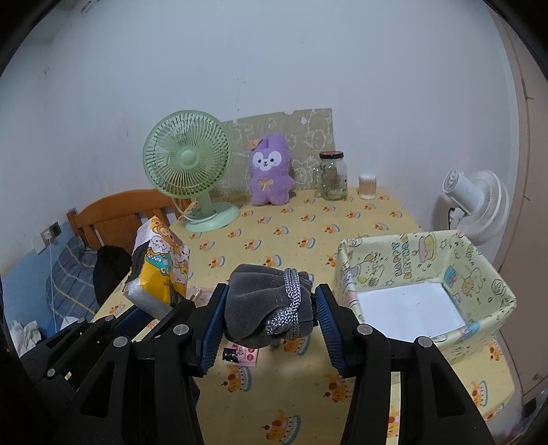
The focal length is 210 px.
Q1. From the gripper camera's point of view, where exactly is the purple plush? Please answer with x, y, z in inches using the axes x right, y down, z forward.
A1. (-0.2, -7.4, 23.4)

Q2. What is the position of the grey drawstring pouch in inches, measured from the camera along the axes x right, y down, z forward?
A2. (-0.2, 1.3, 4.1)

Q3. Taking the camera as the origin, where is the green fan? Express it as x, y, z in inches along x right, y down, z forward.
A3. (-7.2, -6.5, 16.5)

